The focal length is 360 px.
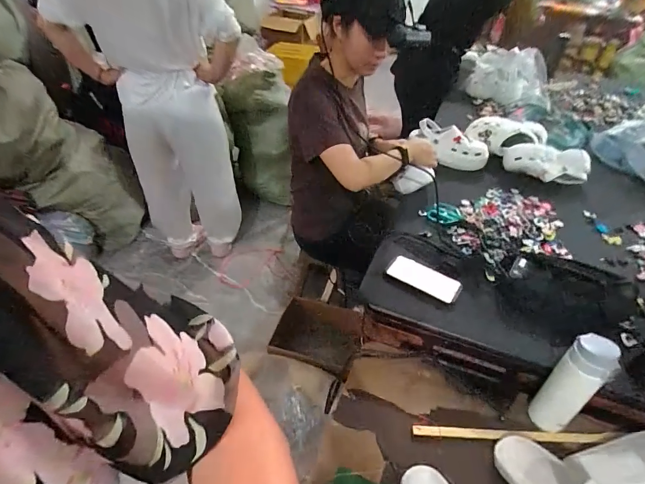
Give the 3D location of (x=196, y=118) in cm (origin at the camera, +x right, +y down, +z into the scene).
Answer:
(-49.1, -48.4, 139.3)

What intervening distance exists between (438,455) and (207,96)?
1.27m

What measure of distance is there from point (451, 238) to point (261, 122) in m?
1.30

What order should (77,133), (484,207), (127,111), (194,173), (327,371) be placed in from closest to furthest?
1. (484,207)
2. (327,371)
3. (127,111)
4. (194,173)
5. (77,133)

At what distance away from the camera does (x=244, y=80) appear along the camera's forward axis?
2111 mm

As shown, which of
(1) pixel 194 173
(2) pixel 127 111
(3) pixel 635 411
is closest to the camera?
(3) pixel 635 411

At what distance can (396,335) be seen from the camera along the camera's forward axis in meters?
0.79

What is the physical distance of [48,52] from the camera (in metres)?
1.86

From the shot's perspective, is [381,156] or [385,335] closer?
[385,335]

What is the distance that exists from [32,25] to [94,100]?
1.371 feet

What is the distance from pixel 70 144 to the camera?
1822mm

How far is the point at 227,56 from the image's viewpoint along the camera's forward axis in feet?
4.38

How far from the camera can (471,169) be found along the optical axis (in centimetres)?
116.6

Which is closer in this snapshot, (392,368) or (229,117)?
(392,368)

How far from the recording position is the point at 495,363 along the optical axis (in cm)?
73.1

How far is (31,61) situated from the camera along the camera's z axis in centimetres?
183.9

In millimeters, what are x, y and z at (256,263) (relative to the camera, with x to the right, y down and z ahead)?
(-354, 115, 1923)

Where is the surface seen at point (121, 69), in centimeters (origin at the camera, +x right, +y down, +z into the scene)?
(-75.5, -64.7, 133.9)

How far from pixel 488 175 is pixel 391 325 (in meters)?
0.72

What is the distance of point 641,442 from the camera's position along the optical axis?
0.63 metres

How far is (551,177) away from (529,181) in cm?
14.3

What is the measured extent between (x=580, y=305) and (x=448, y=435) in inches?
14.68

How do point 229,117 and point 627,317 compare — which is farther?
point 229,117
